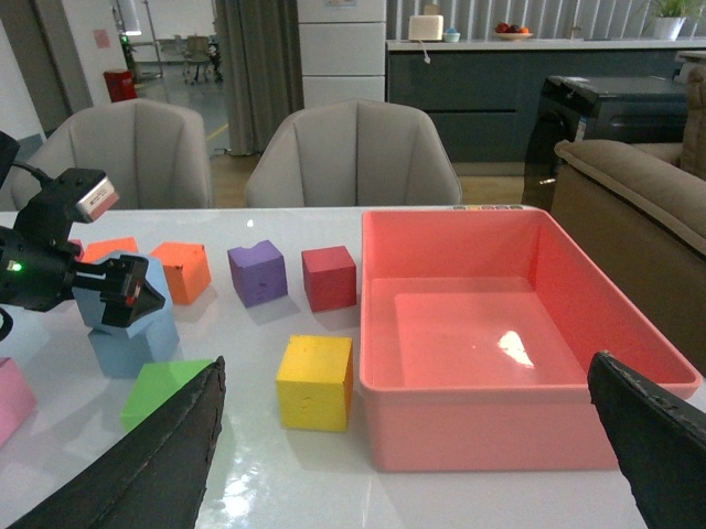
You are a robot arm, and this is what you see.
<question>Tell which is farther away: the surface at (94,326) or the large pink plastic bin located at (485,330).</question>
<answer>The large pink plastic bin located at (485,330)</answer>
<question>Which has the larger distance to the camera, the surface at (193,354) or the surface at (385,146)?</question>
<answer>The surface at (385,146)</answer>
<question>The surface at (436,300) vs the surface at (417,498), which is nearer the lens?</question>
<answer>The surface at (417,498)</answer>
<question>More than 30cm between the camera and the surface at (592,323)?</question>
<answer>Yes</answer>
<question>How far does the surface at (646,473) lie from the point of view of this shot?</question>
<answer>8.2cm</answer>
